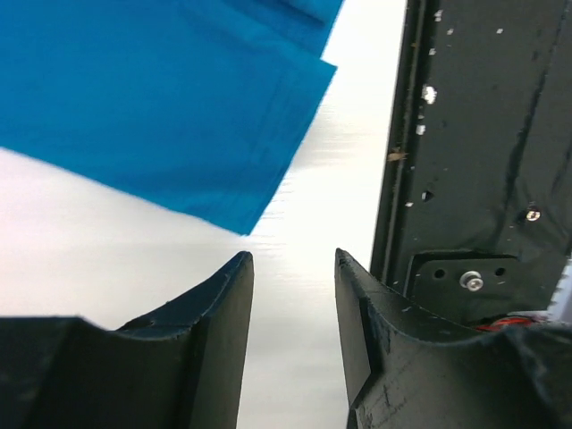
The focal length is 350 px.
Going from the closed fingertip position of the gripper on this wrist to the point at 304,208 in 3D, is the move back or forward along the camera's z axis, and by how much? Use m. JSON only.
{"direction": "forward", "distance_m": 0.058}

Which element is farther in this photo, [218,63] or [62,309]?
[62,309]

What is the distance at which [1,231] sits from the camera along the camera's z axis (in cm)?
19.9

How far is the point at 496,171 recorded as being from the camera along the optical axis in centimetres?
20.2

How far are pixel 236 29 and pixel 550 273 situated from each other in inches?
9.77

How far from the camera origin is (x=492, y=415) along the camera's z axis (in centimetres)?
3.5

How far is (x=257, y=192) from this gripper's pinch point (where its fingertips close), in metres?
0.06

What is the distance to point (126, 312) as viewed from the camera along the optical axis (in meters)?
0.23

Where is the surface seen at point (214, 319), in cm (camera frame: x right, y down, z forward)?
(-1.7, 2.3, 7.7)

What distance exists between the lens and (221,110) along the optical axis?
0.575ft

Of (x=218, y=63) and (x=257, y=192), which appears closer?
(x=218, y=63)

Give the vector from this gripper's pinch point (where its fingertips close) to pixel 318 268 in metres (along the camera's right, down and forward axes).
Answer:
(0.017, 0.015, 0.076)

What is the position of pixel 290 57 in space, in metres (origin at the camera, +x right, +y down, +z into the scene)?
(0.000, -0.077, 0.169)

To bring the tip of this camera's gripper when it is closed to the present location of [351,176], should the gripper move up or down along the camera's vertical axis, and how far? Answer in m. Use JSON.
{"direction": "up", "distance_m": 0.041}

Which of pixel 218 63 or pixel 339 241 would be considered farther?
pixel 339 241

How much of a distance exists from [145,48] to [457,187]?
0.597ft

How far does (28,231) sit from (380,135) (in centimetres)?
20.9

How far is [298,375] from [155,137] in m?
0.20

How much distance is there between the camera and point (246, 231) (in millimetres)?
207

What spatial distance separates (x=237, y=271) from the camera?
0.12 metres

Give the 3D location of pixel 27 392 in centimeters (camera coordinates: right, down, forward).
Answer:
(-2.3, 1.6, 3.0)

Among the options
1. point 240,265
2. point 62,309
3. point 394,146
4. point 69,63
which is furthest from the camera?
point 62,309

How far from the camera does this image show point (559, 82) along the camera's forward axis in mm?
183

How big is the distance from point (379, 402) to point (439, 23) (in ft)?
0.57

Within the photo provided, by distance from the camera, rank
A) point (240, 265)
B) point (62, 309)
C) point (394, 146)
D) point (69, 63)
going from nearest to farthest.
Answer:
point (240, 265) < point (69, 63) < point (394, 146) < point (62, 309)

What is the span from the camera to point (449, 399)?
44 millimetres

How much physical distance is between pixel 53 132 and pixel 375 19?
6.70 inches
